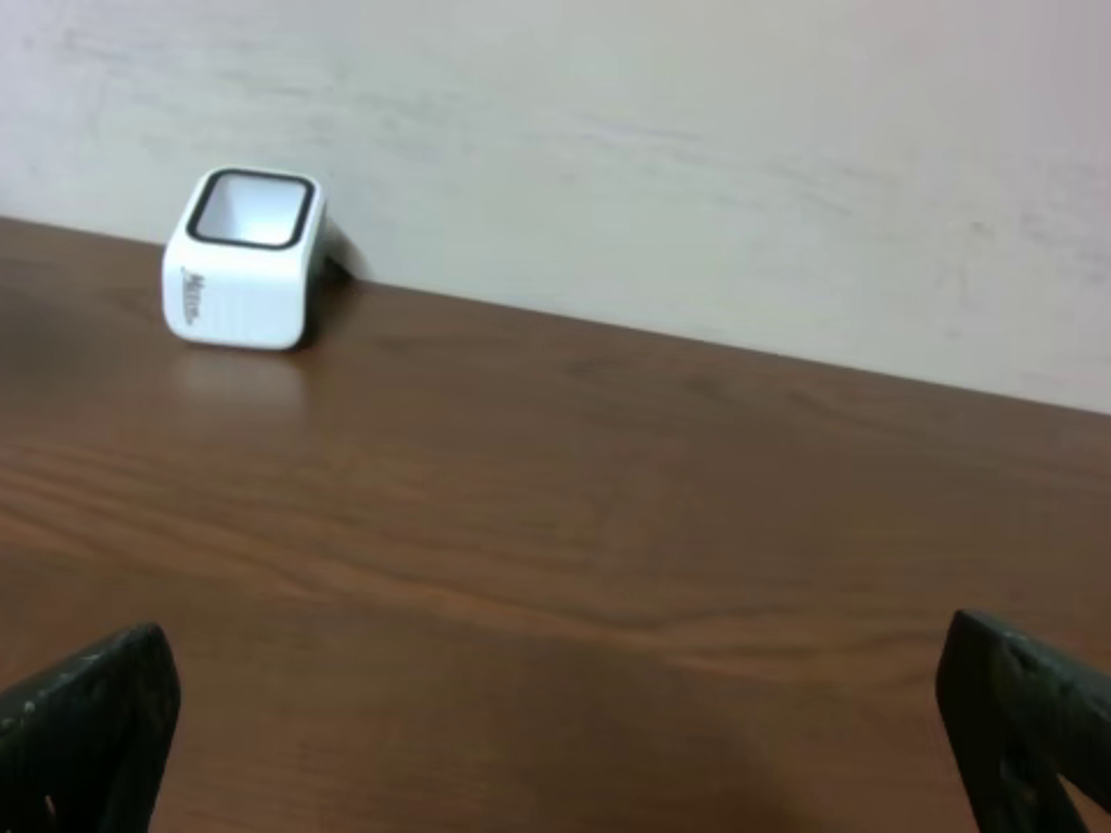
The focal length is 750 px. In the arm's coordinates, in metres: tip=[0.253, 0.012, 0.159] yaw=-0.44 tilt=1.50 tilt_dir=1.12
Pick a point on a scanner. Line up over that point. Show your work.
Scanner: pixel (244, 257)
Going straight down, the gripper lands: below the picture
Offset right in the picture: about -0.180 m
Offset up in the picture: about 0.377 m
Picture right, in the arm's axes = (cos(yaw), sin(yaw)) = (cos(-0.44), sin(-0.44)) = (0.905, -0.426)
Picture up, in the arm's axes = (-sin(yaw), cos(yaw)) = (0.426, 0.905)
Move = offset right * picture right + offset up * picture up = -0.180 * (0.905, -0.426) + 0.377 * (0.426, 0.905) = (-0.002, 0.418) m
New position = tip + move = (0.253, 0.012) + (-0.002, 0.418) = (0.251, 0.430) m
Distance to move = sqrt((-0.002)^2 + 0.418^2) = 0.418 m
Already lined up (within 0.02 m)? 0.418 >= 0.02, so no
